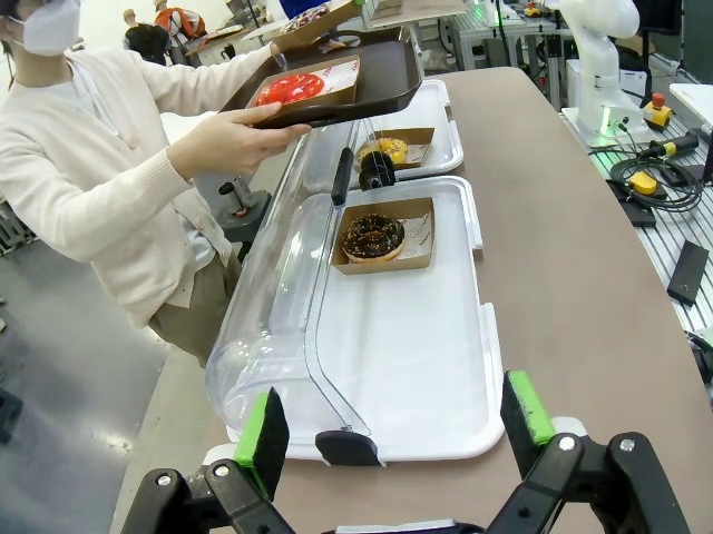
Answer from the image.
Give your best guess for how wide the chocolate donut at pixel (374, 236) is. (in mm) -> approximately 91 millimeters
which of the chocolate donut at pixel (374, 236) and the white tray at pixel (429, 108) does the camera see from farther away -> the white tray
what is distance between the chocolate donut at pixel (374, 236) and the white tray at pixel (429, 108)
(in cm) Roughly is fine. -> approximately 47 centimeters
